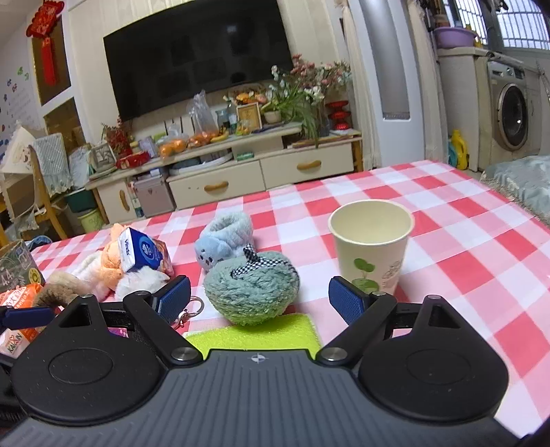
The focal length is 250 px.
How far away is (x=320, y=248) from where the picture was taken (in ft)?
0.973

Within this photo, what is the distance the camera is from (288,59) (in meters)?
1.310

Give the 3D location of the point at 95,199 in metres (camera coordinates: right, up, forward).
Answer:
(-1.076, 0.109, 1.414)

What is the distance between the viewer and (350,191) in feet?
1.376

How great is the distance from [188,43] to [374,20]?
3.505 feet

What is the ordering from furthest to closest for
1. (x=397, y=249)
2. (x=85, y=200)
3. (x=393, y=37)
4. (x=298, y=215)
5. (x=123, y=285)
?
(x=85, y=200)
(x=393, y=37)
(x=298, y=215)
(x=123, y=285)
(x=397, y=249)

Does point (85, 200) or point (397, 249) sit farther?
point (85, 200)

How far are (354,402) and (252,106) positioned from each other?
1.476m

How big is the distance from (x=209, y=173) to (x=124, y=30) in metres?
1.172

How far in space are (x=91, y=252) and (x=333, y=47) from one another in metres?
1.657

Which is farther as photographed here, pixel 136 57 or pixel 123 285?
pixel 136 57

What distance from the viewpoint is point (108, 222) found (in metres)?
1.486

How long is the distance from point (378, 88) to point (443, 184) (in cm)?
101.9

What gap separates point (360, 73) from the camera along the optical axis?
1130 mm

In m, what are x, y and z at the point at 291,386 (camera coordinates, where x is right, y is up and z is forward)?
(0.007, -0.037, 0.046)

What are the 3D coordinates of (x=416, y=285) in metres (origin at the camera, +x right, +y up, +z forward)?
(0.147, -0.066, 0.204)

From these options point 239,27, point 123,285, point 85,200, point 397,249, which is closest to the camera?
point 397,249

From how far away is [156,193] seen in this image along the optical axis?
1.363m

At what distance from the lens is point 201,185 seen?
136.5cm

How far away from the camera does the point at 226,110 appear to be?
143.6 centimetres

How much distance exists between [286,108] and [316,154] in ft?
1.075

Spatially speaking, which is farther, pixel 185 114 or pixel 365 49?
pixel 185 114

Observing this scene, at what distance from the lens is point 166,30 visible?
3.888 feet
